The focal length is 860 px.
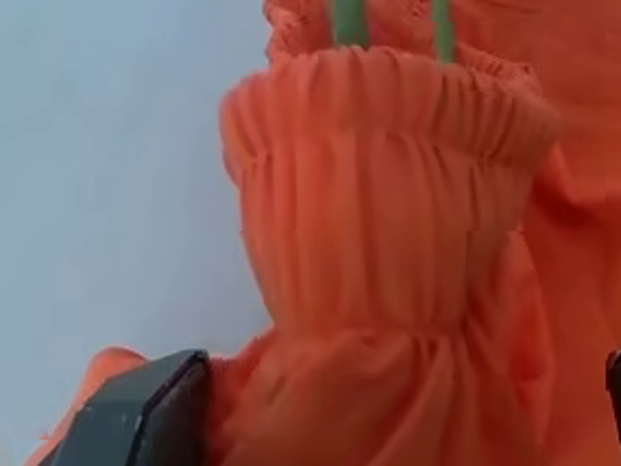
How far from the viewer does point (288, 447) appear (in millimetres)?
84

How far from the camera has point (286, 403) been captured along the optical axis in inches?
3.35

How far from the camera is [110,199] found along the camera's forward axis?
0.964 feet

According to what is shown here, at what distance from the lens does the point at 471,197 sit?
0.09 metres

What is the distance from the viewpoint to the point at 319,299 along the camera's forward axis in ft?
0.30

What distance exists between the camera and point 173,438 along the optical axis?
0.08 metres

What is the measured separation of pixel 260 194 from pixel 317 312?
0.01 m

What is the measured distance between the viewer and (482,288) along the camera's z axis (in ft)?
0.32

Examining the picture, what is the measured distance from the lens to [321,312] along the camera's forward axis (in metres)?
0.09

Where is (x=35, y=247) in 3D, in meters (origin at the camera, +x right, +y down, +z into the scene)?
(-0.095, 0.005, 0.302)

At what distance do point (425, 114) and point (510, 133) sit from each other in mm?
12

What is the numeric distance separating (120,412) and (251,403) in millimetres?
15

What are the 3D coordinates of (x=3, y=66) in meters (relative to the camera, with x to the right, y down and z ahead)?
(-0.115, -0.061, 0.332)

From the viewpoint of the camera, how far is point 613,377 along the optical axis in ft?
0.30

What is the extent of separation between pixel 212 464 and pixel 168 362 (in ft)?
0.04

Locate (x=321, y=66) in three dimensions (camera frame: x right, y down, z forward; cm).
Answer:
(0.1, -1.7, 9.0)
